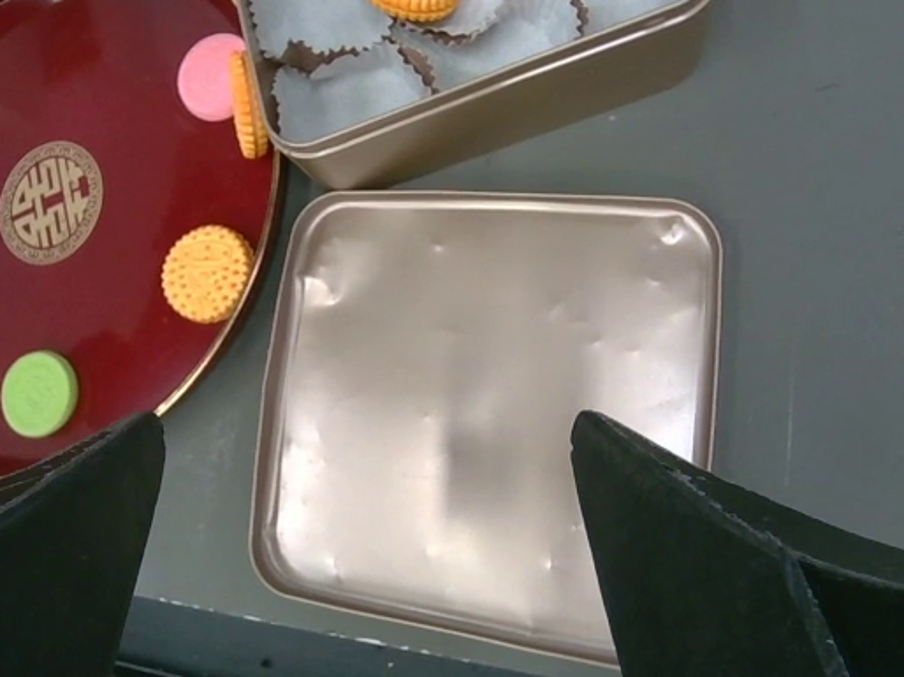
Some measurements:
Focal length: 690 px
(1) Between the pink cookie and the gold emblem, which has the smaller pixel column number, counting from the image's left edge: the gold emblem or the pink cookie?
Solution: the gold emblem
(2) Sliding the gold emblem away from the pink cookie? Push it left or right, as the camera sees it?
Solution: left
